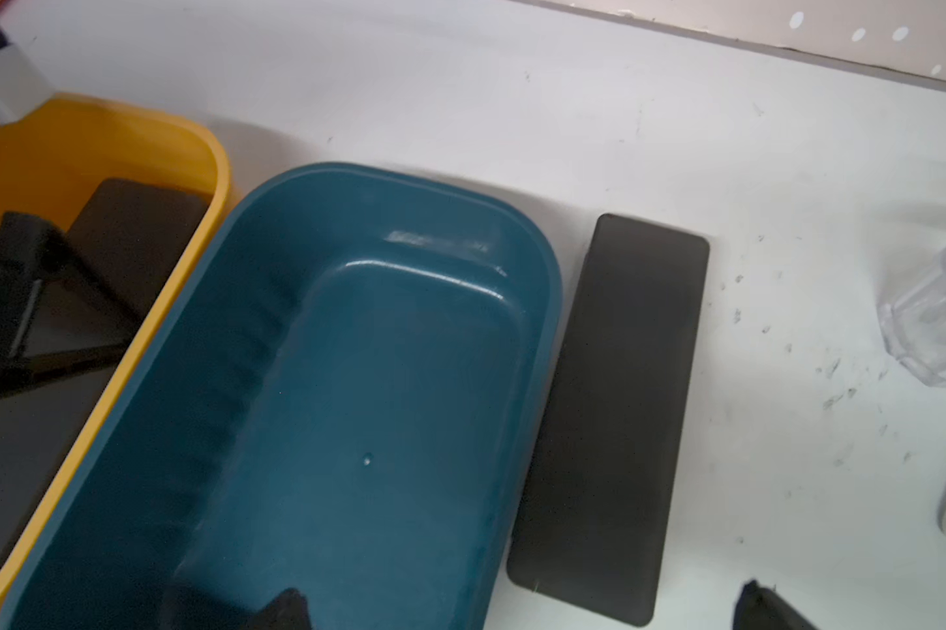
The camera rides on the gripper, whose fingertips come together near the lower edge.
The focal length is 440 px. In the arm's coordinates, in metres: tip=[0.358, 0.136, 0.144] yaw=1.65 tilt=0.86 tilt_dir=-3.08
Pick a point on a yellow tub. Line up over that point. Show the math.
Yellow tub: pixel (34, 166)
Where the gripper would land: (517, 584)
Offset right in the image ≈ -0.280 m
Offset up in the image ≈ 0.201 m
Image right, in the arm's axes = (cos(yaw), sin(yaw)) = (cos(1.65), sin(1.65)) = (-0.079, 0.997)
Image up, in the arm's axes = (-sin(yaw), cos(yaw)) = (-0.997, -0.079)
Move = offset right × image right + offset up × image up = -0.280 × (-0.079, 0.997) + 0.201 × (-0.997, -0.079) = (-0.178, -0.295) m
New position = tip + move = (0.358, 0.136) + (-0.178, -0.295) = (0.180, -0.159) m
Distance to move = √((-0.178)² + (-0.295)²) = 0.345 m
Already lined up (within 0.02 m)? 0.345 ≥ 0.02, so no
